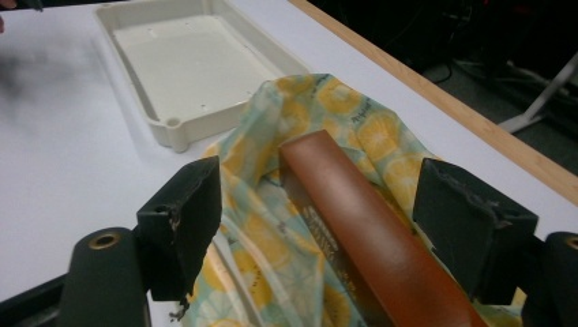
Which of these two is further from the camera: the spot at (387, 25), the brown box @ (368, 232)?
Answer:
the spot at (387, 25)
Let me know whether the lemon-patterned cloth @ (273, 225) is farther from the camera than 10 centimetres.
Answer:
yes
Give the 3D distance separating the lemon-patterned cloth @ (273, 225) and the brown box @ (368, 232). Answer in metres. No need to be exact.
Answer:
0.07 metres
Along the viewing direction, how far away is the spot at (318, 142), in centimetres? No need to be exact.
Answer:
26 centimetres
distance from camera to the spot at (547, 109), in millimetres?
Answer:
1558 millimetres
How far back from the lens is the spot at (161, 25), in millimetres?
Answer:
504 millimetres
